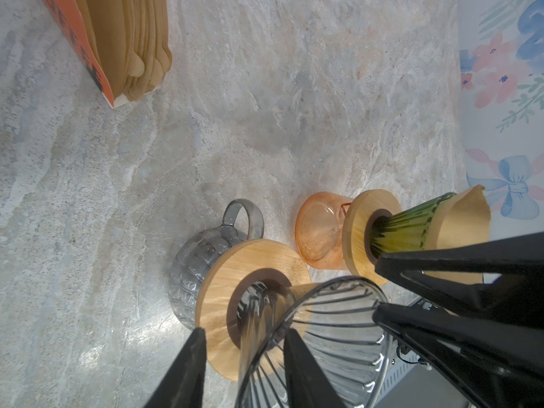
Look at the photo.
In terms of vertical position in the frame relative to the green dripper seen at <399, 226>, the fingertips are further down.
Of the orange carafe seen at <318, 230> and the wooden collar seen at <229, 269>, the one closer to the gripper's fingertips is the wooden collar.
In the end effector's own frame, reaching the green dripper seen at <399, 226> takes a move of 0.146 m to the right, 0.022 m down and 0.122 m forward.
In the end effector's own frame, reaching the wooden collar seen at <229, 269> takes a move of 0.011 m to the left, 0.021 m down and 0.066 m forward.
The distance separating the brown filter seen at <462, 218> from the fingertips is 0.212 m.
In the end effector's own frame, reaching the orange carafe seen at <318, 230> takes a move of 0.100 m to the right, 0.076 m down and 0.204 m forward.
